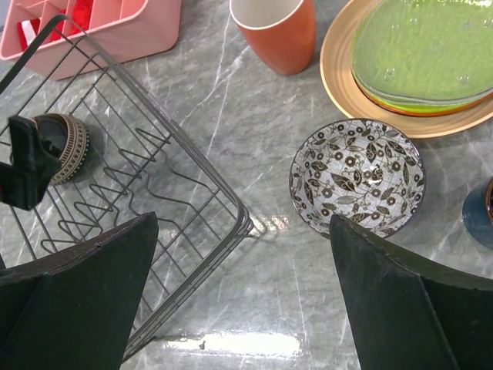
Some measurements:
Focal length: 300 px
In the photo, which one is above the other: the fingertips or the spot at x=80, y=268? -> The fingertips
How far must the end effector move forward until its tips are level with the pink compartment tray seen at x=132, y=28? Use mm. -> 350 mm
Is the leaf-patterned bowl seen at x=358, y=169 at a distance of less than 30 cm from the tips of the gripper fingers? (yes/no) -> Yes
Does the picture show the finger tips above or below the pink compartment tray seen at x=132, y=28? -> Below
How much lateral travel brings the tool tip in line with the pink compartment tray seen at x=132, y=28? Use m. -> 0.165 m left
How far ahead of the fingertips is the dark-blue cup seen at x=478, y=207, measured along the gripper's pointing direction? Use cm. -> 5.2 cm
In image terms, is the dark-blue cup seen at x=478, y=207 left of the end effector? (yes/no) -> No
